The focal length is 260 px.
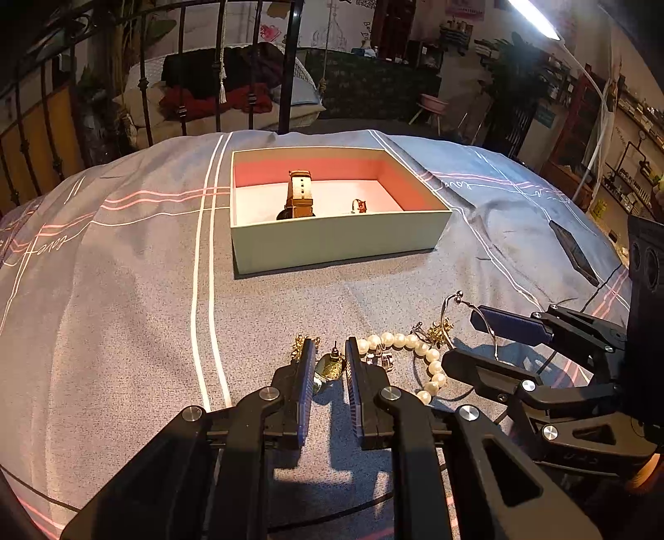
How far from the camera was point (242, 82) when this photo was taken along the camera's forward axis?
1019 mm

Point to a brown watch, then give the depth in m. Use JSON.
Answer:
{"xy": [300, 195], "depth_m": 0.201}

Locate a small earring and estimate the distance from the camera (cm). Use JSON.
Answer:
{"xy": [359, 207], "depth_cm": 25.8}

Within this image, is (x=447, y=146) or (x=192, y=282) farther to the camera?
(x=447, y=146)

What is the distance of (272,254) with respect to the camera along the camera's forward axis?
0.19 meters

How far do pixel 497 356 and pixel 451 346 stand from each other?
1.76 inches

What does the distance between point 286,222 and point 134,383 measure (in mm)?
153

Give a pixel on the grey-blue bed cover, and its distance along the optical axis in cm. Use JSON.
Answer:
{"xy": [125, 312], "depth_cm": 14.5}

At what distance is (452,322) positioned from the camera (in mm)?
186

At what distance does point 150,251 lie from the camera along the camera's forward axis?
0.19 metres

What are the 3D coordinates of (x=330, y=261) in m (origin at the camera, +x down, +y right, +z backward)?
(-0.016, -0.001, -0.217)

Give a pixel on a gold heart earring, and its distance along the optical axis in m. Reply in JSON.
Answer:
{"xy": [330, 366], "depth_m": 0.123}

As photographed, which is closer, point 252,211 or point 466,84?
point 252,211

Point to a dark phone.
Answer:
(575, 254)

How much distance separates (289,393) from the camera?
82 millimetres

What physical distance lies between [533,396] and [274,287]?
0.18 metres

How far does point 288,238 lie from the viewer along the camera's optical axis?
18.5 centimetres

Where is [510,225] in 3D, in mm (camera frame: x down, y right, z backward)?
(-82, 268, -307)

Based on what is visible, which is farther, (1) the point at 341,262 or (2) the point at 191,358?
(1) the point at 341,262

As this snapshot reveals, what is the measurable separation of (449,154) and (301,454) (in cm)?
58.2

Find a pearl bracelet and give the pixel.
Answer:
(433,355)

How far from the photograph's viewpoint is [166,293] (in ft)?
0.55

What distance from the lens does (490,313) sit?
0.14 metres
